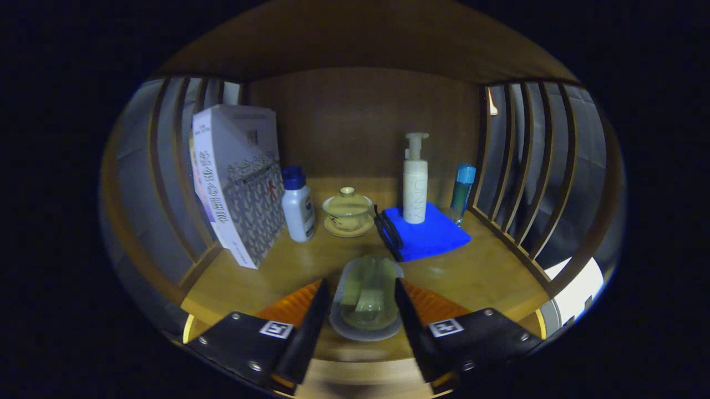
For the white bottle near (297, 205), the width is 0.044 m.
In the depth comparison of the white bottle near (297, 205) and the saucer near (331, 228), the closer one is the white bottle.
The distance from the blue cloth near (432, 237) to the blue cap near (294, 178) is 0.229 m.
